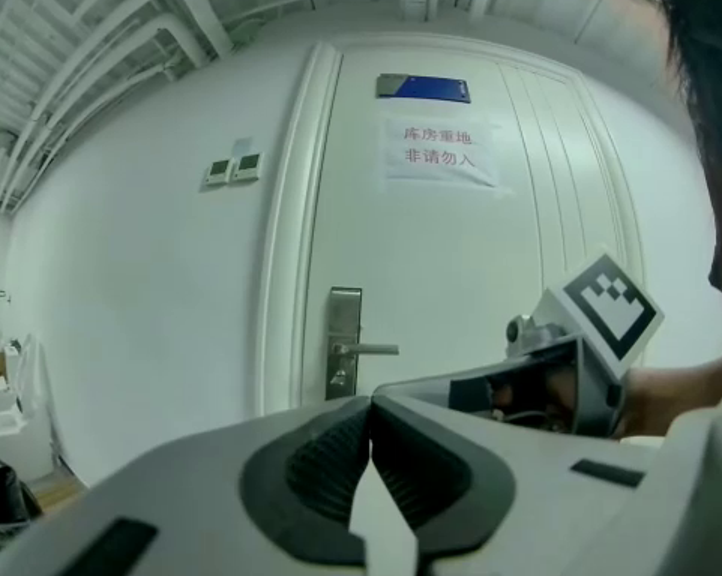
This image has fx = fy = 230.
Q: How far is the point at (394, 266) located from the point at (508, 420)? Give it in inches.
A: 16.8
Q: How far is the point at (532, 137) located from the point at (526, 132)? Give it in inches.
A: 0.9
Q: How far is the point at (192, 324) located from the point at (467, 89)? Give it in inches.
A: 43.6
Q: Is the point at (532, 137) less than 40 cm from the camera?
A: nope
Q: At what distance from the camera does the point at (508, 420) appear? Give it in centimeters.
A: 10.0
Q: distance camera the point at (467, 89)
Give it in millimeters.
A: 545
